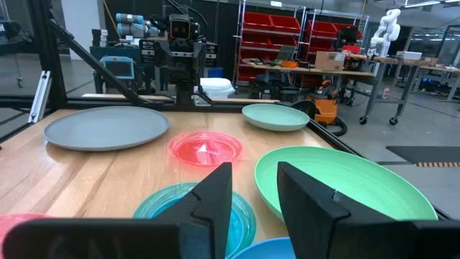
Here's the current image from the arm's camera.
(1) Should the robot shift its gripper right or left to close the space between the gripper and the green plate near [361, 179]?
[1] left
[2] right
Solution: 2
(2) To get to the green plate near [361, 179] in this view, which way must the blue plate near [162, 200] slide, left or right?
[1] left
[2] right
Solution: 2
